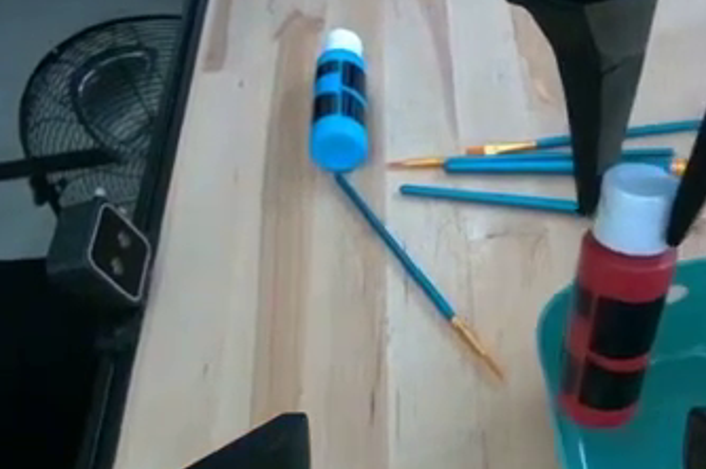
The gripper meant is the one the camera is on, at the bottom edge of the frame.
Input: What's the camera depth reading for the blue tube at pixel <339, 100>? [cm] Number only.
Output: 40.1
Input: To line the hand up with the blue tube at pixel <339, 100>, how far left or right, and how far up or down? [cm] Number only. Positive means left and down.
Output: [7.6, -4.0]
